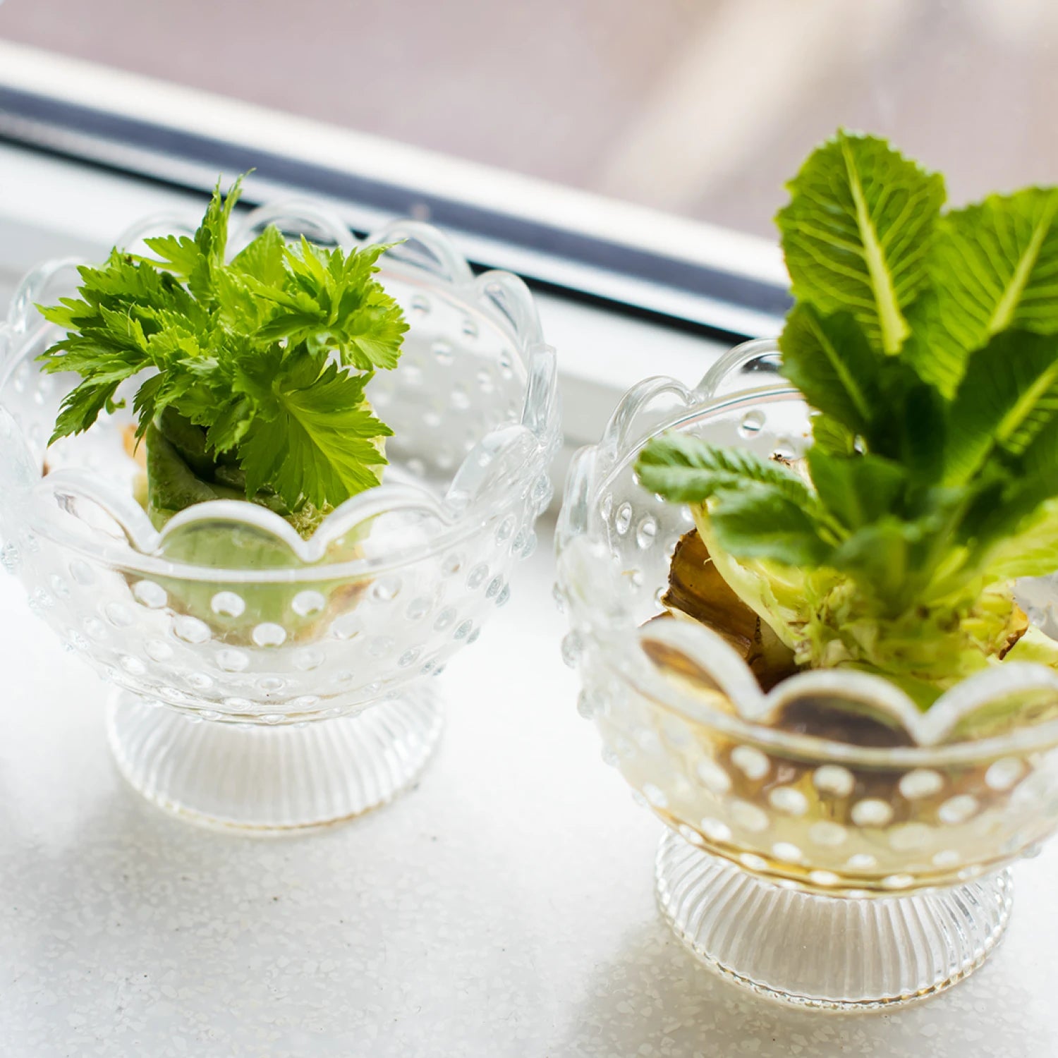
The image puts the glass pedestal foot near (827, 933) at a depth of 0.418 metres.
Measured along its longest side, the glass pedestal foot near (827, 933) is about 0.066 metres.
